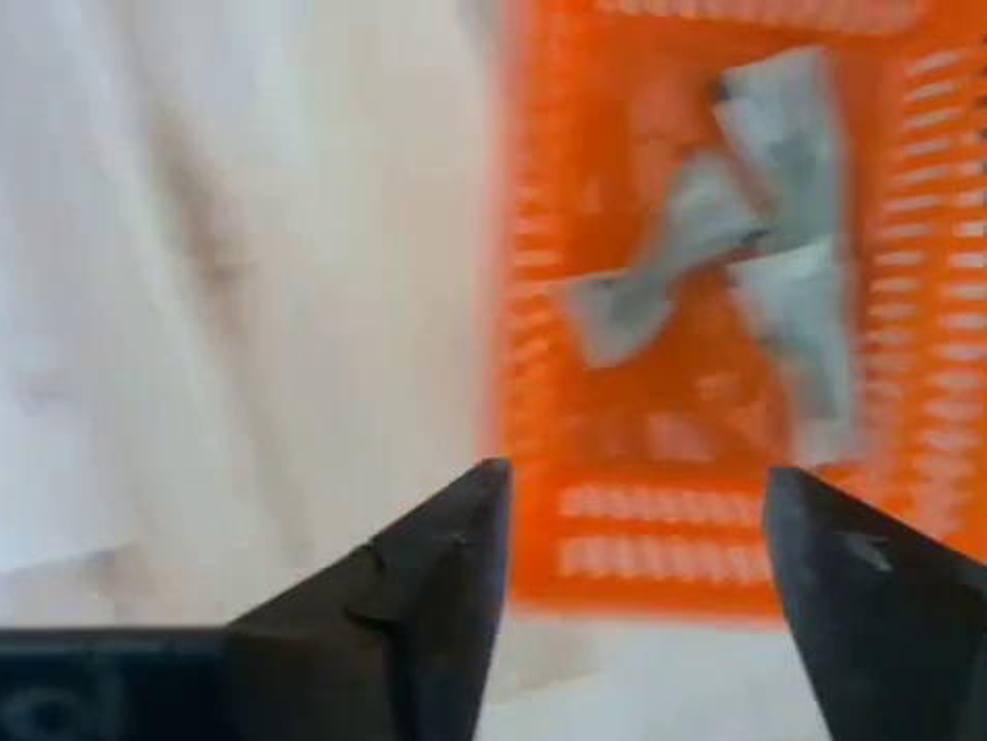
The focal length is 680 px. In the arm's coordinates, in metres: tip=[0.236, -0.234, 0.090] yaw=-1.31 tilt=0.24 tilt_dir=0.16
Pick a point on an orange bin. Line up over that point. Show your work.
Orange bin: pixel (645, 439)
Where the gripper would land: (615, 417)
Offset right in the image ≈ 0.009 m
Offset up in the image ≈ -0.006 m
Image right, in the arm's axes = (cos(yaw), sin(yaw)) = (cos(-1.31), sin(-1.31)) = (0.258, -0.966)
Image up, in the arm's axes = (-sin(yaw), cos(yaw)) = (0.966, 0.258)
Move = offset right × image right + offset up × image up = 0.009 × (0.258, -0.966) + (-0.006) × (0.966, 0.258) = (-0.003, -0.010) m
Target = tip + move = (0.236, -0.234) + (-0.003, -0.010) = (0.233, -0.244) m
Distance to move = √((-0.003)² + (-0.010)²) = 0.010 m
Lined up before the move (within 0.02 m)? 0.010 < 0.02, so yes
